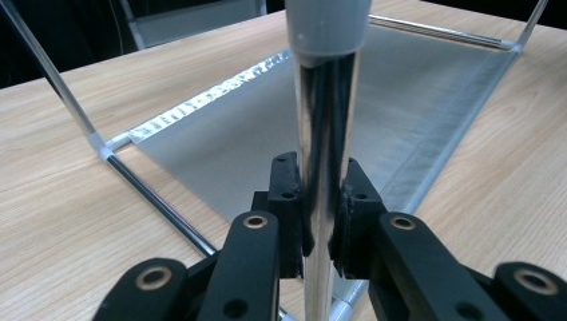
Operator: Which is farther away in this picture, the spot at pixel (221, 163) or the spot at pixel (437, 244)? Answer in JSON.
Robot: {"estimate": "spot at pixel (221, 163)"}
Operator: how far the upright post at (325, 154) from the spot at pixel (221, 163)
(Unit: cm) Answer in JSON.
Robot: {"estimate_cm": 21.0}
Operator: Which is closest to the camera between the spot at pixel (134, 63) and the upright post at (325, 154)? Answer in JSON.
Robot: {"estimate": "upright post at (325, 154)"}
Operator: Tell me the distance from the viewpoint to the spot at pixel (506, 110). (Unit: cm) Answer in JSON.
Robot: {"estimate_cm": 30.3}
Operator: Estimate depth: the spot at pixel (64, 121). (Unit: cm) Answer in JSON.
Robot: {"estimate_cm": 33.2}
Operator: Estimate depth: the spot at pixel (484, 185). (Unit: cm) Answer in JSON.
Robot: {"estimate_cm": 23.1}
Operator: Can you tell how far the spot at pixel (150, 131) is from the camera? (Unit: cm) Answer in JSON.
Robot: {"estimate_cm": 30.7}
